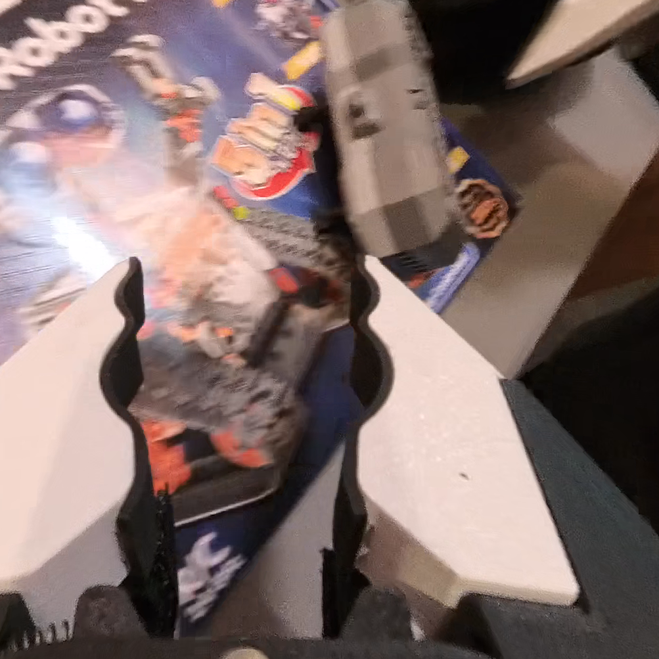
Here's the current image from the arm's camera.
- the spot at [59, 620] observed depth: 62mm.
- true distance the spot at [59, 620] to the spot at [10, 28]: 224mm.
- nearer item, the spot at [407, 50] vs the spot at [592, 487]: The spot at [592, 487].
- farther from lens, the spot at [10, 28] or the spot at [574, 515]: The spot at [10, 28].
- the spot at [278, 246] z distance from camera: 219mm.
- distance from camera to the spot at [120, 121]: 201mm.
